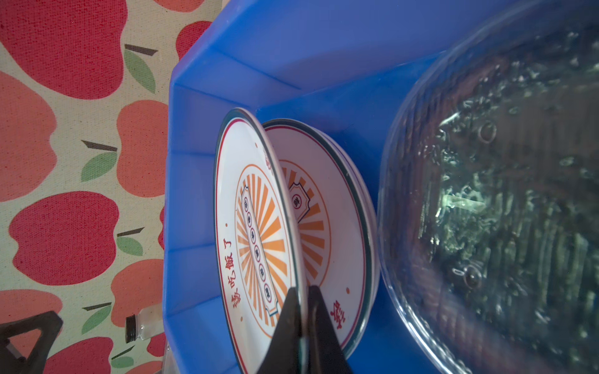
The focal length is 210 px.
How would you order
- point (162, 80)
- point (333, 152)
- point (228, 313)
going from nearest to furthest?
1. point (333, 152)
2. point (228, 313)
3. point (162, 80)

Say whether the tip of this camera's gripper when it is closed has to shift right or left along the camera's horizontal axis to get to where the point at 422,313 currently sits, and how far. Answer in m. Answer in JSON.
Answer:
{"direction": "right", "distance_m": 0.061}

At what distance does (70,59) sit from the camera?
0.318 metres

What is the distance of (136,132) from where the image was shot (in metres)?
0.400

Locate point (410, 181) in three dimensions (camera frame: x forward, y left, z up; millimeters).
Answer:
(111, -57, -1)

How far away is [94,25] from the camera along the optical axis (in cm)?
32.3

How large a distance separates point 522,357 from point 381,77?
6.04 inches

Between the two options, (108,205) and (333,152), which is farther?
(108,205)

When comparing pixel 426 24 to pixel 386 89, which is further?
pixel 386 89

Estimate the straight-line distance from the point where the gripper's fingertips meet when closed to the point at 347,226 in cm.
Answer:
4.8

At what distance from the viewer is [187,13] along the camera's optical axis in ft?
1.283

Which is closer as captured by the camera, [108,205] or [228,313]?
[228,313]

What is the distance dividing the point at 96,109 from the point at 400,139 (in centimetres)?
47.7

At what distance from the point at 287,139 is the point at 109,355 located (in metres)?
0.738

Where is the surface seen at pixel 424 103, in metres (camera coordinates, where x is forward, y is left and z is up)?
(0.101, -0.058, 0.034)

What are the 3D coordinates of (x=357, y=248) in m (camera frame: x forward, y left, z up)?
(0.122, -0.032, -0.038)

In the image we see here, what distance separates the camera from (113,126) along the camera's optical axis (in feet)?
1.232

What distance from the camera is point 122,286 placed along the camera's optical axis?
0.479m

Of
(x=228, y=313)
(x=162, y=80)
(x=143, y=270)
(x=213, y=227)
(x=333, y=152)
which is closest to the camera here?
(x=333, y=152)

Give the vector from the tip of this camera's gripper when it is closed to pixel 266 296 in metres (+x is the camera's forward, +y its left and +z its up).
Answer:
(0.048, 0.023, -0.025)

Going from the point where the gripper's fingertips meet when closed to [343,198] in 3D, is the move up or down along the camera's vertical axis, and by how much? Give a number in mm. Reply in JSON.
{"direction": "up", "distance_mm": 39}

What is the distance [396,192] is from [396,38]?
77 millimetres

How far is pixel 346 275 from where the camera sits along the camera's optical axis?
128mm

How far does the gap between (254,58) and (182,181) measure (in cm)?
14.1

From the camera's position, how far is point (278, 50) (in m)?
0.133

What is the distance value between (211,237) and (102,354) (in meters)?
0.577

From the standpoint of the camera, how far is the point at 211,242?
0.239 m
